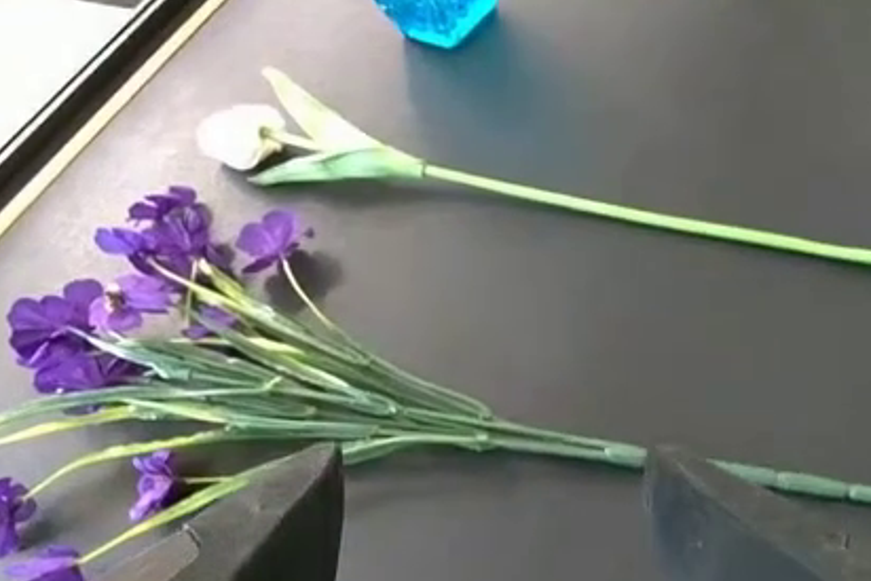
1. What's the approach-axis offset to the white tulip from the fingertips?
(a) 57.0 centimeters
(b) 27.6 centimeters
(b) 27.6 centimeters
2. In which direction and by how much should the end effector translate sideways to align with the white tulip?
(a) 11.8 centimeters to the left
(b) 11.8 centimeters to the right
(a) 11.8 centimeters to the left
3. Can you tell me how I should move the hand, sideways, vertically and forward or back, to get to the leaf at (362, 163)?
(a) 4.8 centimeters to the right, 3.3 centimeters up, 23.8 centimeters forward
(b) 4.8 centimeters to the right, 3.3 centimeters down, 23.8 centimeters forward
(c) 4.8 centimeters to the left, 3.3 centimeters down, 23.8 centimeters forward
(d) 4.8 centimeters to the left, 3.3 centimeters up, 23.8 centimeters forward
(d) 4.8 centimeters to the left, 3.3 centimeters up, 23.8 centimeters forward
